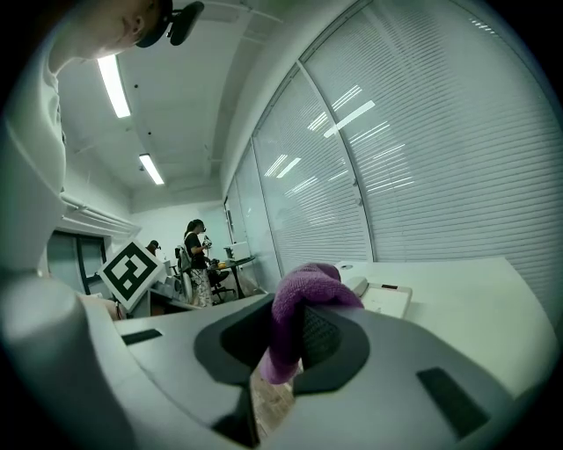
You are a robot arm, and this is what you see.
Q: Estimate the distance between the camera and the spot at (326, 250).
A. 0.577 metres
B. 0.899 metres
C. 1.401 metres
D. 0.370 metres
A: B
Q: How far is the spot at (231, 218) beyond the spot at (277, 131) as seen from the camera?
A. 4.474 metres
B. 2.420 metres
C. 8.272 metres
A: B
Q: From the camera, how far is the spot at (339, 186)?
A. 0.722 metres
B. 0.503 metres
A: A
